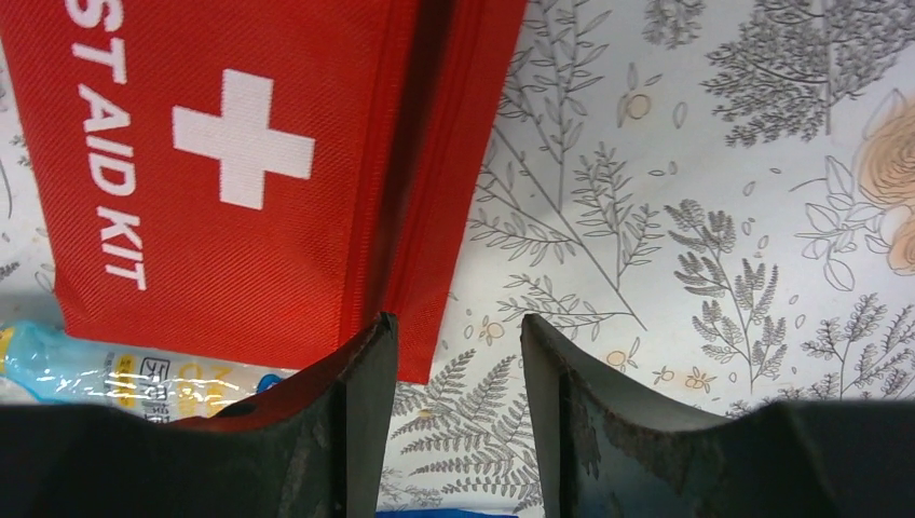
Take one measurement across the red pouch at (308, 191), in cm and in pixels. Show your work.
Actual size: about 12.9 cm
Endpoints: (39, 191), (472, 191)
Size in the image = 472 - 39 = 433 px
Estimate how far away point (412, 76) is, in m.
0.118
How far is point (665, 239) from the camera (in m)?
0.172
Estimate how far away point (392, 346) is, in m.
0.134
